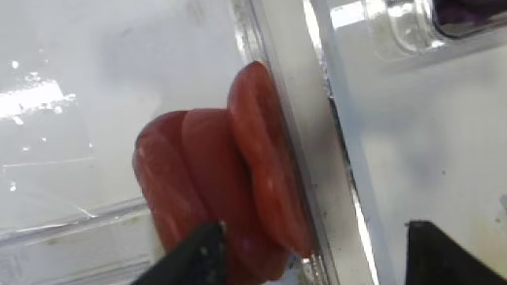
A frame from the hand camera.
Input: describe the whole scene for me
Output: it's a close-up looking down at shiny, clear plastic containers, with a few smooth red pieces bunched together in one of them. something dark purple is partly visible in the top right corner. two dark, blurry gripper tips poke in from the bottom edge.
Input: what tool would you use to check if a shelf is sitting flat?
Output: a spirit level
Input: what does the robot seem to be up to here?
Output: it looks like it's reaching down to pick up something from a clear container.
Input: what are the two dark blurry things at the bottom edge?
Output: they look like the tips of the gripper's fingers.
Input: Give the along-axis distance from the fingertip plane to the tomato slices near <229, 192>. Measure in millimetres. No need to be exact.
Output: 48 mm
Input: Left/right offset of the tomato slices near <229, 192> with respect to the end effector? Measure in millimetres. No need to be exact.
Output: left: 30 mm
